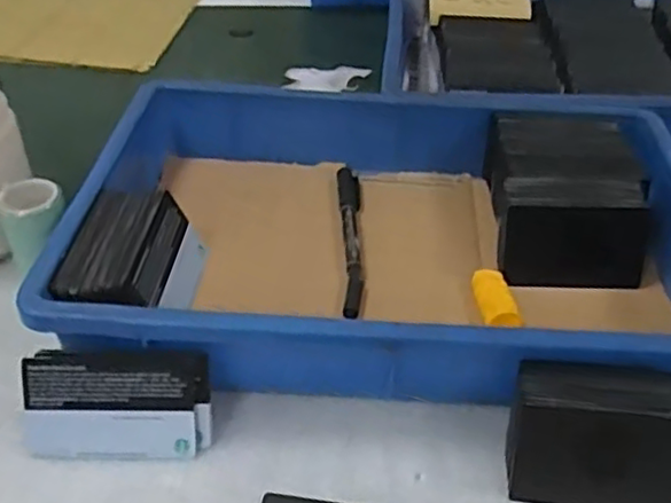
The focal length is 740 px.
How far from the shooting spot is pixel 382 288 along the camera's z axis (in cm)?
45.8

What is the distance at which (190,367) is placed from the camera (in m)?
0.37

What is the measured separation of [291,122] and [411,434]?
254 mm

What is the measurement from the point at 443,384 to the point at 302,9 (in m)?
0.52

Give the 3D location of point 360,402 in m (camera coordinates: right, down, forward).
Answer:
(0.014, 0.083, 0.406)

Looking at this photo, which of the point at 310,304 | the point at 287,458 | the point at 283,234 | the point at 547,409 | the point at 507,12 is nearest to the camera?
the point at 547,409

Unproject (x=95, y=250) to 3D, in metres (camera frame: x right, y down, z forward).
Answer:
(-0.126, -0.001, 0.396)

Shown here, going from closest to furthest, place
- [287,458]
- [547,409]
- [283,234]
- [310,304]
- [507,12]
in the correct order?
[547,409], [287,458], [310,304], [283,234], [507,12]

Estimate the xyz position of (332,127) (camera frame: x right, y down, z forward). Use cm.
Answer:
(-0.2, -9.1, 54.3)

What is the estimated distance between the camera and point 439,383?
1.276 feet

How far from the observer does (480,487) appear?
367mm

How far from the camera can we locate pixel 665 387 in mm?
349

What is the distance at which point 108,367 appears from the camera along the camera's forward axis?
0.37 metres

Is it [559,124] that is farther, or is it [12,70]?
[12,70]

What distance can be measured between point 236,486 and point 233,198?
215mm

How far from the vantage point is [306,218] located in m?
0.50

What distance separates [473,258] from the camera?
19.00 inches

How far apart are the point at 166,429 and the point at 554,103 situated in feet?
1.14

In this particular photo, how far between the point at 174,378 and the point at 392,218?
20.1 cm

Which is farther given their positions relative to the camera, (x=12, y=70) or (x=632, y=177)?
(x=12, y=70)

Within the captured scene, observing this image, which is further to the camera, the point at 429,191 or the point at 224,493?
the point at 429,191

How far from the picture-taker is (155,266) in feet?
1.35

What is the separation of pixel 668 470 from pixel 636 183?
18.2 cm
